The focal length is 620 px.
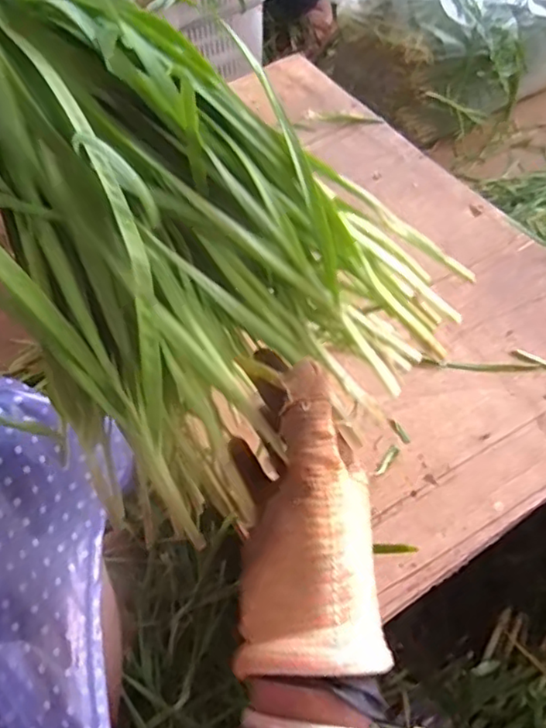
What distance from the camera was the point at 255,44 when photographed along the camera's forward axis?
44.36 inches

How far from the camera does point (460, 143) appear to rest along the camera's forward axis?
1.21m

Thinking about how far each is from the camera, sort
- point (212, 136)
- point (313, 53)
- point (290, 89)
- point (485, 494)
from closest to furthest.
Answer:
point (212, 136), point (485, 494), point (290, 89), point (313, 53)

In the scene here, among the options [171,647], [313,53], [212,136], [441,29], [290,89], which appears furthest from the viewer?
[313,53]

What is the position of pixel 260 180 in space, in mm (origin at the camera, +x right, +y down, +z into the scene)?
(-6, -89, 292)

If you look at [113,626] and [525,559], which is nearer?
[113,626]

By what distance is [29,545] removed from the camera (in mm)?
426

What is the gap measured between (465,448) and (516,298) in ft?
0.65

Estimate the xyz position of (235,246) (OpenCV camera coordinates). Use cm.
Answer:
(-1.8, -5.6, 29.0)

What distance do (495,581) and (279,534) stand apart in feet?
1.76

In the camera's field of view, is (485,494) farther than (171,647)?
No

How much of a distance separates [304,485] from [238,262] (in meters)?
0.11

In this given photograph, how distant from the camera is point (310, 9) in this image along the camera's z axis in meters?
1.35

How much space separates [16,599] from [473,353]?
0.46m

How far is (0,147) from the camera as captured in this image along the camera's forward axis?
0.25 metres

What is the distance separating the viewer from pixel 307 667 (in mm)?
262

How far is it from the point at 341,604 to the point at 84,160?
0.711 ft

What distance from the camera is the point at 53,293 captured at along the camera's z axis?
0.934ft

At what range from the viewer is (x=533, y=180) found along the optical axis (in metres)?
1.13

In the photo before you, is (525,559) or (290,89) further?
(290,89)

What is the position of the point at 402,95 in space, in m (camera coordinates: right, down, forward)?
(0.239, -0.497, 1.118)

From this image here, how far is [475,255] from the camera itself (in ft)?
2.31

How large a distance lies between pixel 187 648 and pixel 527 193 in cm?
91.3
